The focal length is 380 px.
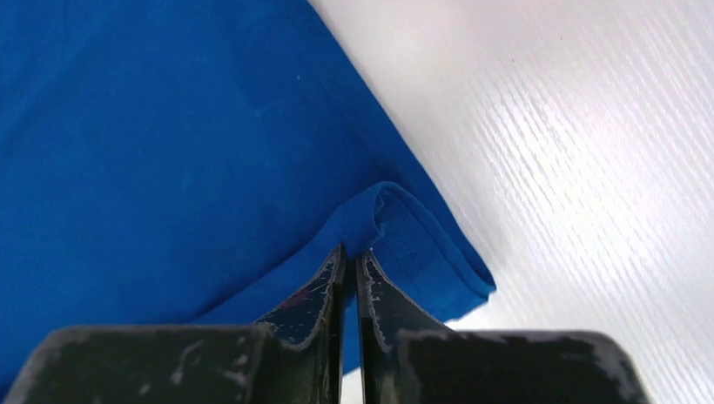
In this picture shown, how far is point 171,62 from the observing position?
0.202 meters

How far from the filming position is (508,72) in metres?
0.168

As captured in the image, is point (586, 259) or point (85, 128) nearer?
point (586, 259)

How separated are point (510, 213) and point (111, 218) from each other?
228mm

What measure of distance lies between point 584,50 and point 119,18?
0.234 metres

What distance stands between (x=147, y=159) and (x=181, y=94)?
44 millimetres

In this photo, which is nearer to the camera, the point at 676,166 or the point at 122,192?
the point at 676,166

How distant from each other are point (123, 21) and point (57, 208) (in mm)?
123

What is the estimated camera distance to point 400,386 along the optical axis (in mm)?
31

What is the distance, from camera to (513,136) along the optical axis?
0.564ft

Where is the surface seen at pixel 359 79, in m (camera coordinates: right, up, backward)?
(0.001, 0.059, -0.182)

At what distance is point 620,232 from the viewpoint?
169 mm

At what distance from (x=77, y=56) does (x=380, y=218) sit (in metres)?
0.195

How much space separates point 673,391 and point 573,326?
55mm

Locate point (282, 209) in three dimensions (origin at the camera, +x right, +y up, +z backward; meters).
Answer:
(-0.040, -0.004, -0.203)

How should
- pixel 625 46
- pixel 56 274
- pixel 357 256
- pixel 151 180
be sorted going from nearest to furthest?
1. pixel 357 256
2. pixel 625 46
3. pixel 151 180
4. pixel 56 274

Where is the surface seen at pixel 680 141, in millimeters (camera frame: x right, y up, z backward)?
(139, 26, -158)

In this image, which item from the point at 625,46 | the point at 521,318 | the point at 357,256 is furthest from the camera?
the point at 521,318

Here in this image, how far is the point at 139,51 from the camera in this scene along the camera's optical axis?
205mm

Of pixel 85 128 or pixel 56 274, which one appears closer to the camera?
pixel 85 128

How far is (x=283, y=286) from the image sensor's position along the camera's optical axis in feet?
0.676

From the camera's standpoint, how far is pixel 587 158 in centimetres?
16.7

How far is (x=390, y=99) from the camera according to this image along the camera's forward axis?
0.594 feet
